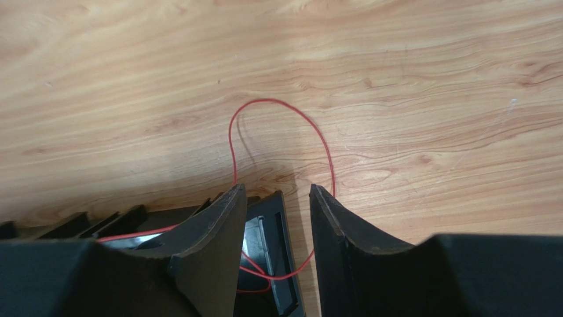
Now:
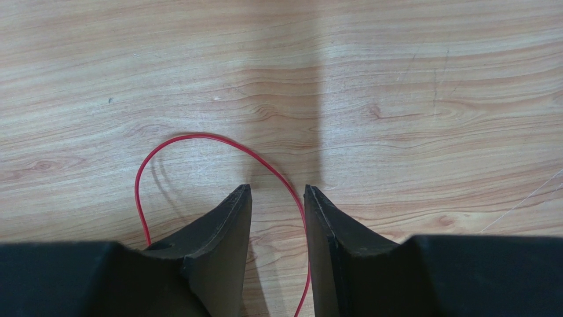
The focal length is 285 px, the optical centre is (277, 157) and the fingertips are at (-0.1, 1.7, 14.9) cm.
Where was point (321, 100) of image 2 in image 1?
[336, 77]
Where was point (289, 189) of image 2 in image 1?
[319, 135]
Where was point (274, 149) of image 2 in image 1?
[310, 108]
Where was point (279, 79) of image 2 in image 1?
[312, 66]
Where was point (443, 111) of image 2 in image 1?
[409, 82]
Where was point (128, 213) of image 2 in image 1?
[218, 154]
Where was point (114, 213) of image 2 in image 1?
[210, 154]
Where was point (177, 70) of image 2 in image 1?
[256, 63]
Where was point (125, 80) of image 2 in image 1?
[227, 70]
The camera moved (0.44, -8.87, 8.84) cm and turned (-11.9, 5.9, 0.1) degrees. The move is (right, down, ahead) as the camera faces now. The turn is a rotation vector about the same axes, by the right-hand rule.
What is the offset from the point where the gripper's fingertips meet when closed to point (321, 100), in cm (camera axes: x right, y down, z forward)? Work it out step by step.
Match in image 1: (336, 77)
Lens distortion: small
With the camera's turn undone = (336, 77) rotated by (11.9, -5.9, -0.1) degrees = (309, 10)
Parallax in y = 10 − 100 = -90 px
Pixels from centre = 10 − 157 = -147 px
Depth = (focal length × move down − pixels from centre × move ahead) ÷ parallax = (285 × (-8.87) − (-147) × 8.84) ÷ (-90) = (-2527.95 − (-1299.48)) ÷ (-90) = -1228.47 ÷ (-90) = 13.6 cm
Right of the camera = (x − centre x) × depth ÷ focal length = (321 − 277) × 13.6 ÷ 285 = 2.1 cm
Down from the camera = (y − centre y) × depth ÷ focal length = (100 − 157) × 13.6 ÷ 285 = -2.7 cm
From the fingertips = (right, down, depth) − fingertips = (2.1, -2.7, 13.6) − (-0.1, 1.7, 14.9) = (2.2, -4.4, -1.3) cm
If I closed now, would that point be between the fingertips? no
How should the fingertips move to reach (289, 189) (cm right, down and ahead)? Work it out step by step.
Match in image 1: (319, 135)
Lens distortion: small
With the camera's turn undone = (319, 135) rotated by (11.9, -5.9, -0.1) degrees = (290, 74)
Parallax in y = 74 − 189 = -115 px
Pixels from centre = 74 − 157 = -83 px
Depth = (focal length × move down − pixels from centre × move ahead) ÷ parallax = (285 × (-8.87) − (-83) × 8.84) ÷ (-115) = (-2527.95 − (-733.72)) ÷ (-115) = -1794.23 ÷ (-115) = 15.6 cm
Right of the camera = (x − centre x) × depth ÷ focal length = (289 − 277) × 15.6 ÷ 285 = 0.7 cm
Down from the camera = (y − centre y) × depth ÷ focal length = (189 − 157) × 15.6 ÷ 285 = 1.8 cm
From the fingertips = (right, down, depth) − fingertips = (0.7, 1.8, 15.6) − (-0.1, 1.7, 14.9) = (0.8, 0.1, 0.7) cm
If I closed now, would that point be between the fingertips? yes
